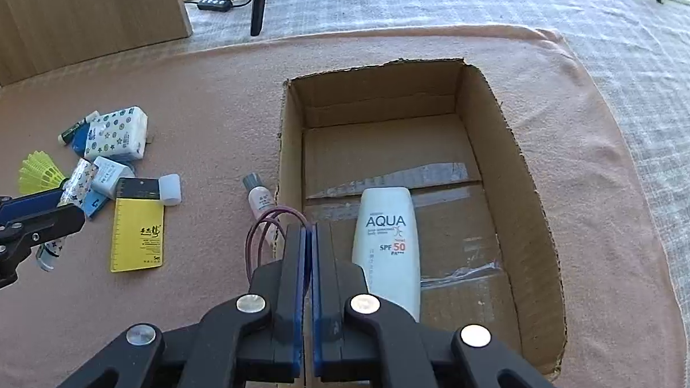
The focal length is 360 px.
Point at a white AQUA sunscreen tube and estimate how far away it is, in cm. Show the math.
Position in the image: (389, 244)
Opposite edges: (351, 256), (419, 252)
Size in the image = √((419 − 351)² + (256 − 252)²) = 68 px
Actual size ≈ 4.6 cm
Distance from the camera = focal length × actual size ÷ size in the image = 360 × 4.6 ÷ 68 = 24.4 cm
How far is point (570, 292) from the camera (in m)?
0.203
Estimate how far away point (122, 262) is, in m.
0.272
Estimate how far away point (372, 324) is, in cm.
7.1
